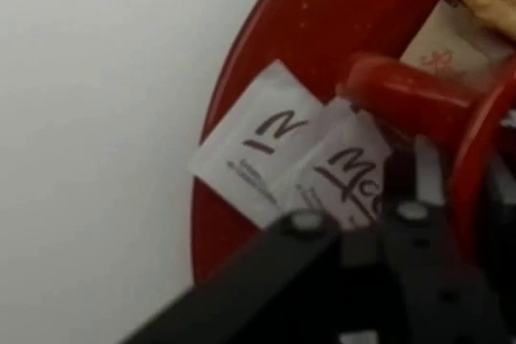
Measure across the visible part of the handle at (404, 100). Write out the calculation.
True size ≈ 1.6 cm
Endpoints: (393, 128), (417, 69)
Size in the image = √((417 − 393)² + (128 − 69)²) = 64 px
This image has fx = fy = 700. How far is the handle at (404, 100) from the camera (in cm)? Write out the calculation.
Distance = focal length × true size ÷ size in the image = 700 × 1.6 ÷ 64 = 17.5 cm
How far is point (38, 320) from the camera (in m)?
0.219
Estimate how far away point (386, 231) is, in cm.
12.4
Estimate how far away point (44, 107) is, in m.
0.222
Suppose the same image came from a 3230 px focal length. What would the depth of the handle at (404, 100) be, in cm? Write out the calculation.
Distance = focal length × true size ÷ size in the image = 3230 × 1.6 ÷ 64 = 80.8 cm
